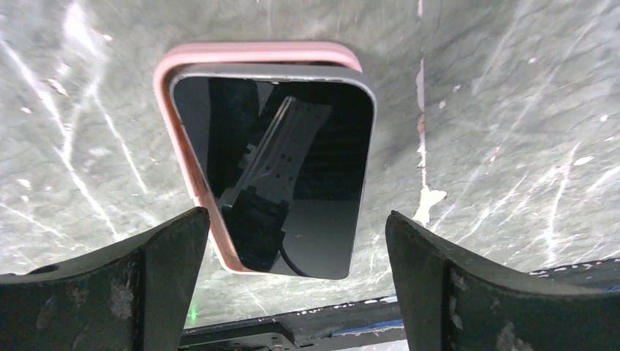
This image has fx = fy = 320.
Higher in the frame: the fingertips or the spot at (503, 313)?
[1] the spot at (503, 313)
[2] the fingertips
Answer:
[2]
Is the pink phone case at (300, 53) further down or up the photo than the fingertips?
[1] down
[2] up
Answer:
[2]
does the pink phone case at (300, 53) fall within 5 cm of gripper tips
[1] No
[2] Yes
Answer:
[1]
